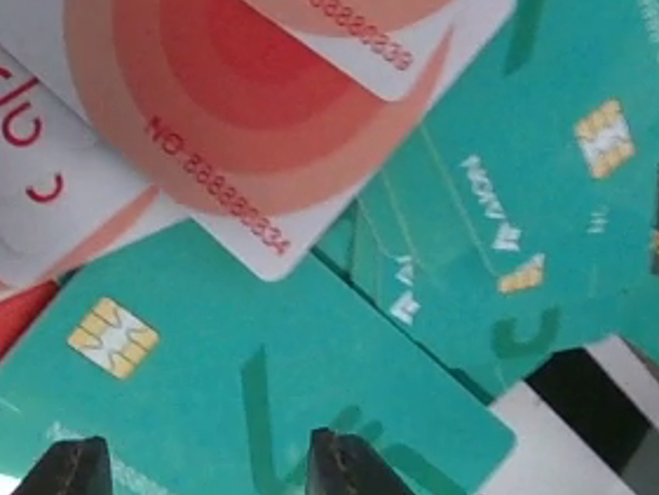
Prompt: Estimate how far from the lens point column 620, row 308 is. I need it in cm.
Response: about 17.2cm

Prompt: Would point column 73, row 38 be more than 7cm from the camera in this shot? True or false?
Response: true

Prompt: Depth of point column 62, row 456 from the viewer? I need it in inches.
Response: about 3.4in

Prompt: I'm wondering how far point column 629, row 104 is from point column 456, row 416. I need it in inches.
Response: about 2.3in

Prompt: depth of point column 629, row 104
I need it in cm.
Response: about 15.0cm

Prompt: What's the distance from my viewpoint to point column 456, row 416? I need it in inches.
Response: about 6.3in

